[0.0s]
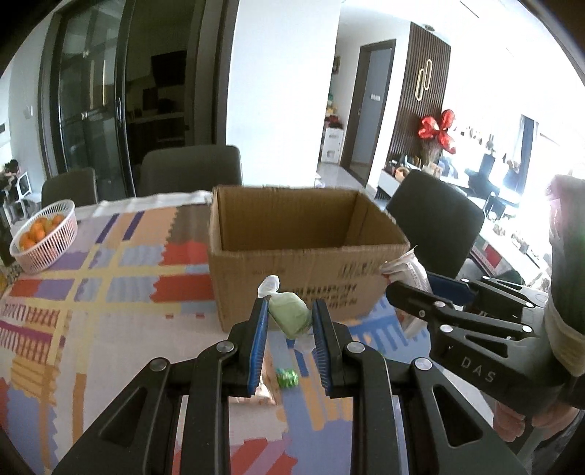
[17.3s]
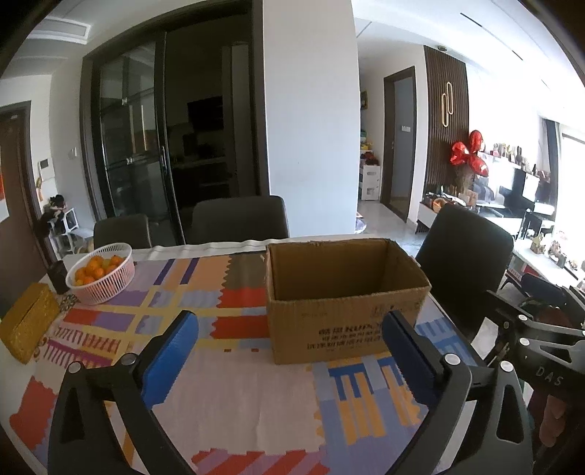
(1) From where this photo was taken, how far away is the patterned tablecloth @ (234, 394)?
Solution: About 28.5 centimetres.
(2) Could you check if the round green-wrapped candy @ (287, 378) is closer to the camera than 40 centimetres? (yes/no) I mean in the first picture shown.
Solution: yes
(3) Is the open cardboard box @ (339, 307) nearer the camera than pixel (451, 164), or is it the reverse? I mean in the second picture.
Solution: The open cardboard box @ (339, 307) is nearer.
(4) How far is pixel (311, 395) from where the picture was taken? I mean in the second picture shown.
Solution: I'd estimate 28.4 centimetres.
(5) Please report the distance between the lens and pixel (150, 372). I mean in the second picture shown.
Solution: Looks like 6.1 centimetres.
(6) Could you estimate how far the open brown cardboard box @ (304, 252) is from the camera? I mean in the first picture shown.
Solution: Estimated at 21.3 centimetres.
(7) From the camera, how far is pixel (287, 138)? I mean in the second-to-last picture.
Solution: The camera is 127.7 centimetres from pixel (287, 138).
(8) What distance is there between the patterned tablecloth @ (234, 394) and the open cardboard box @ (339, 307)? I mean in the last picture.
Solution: I'd say 21.2 centimetres.
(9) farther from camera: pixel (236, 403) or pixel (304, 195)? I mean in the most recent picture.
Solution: Pixel (304, 195), I'd say.
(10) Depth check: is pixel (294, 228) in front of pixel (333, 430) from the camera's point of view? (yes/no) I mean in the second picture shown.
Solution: no
